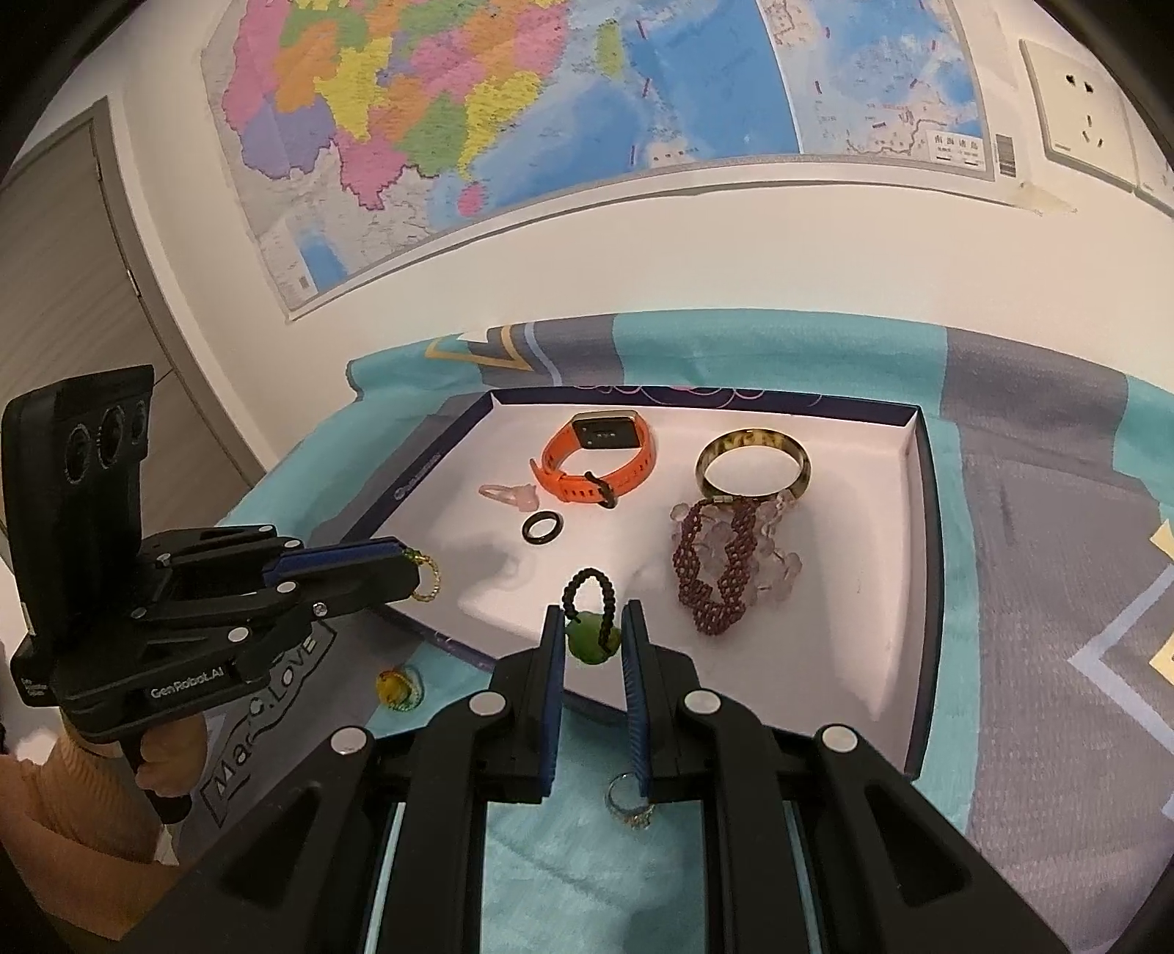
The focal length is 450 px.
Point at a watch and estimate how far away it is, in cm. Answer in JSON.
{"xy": [596, 428], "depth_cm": 27.2}
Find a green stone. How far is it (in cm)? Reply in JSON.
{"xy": [585, 647], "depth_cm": 12.2}
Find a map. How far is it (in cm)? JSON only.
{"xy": [381, 166], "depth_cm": 32.6}
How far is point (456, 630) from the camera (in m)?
0.211
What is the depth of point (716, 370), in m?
0.317
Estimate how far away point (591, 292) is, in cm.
34.7
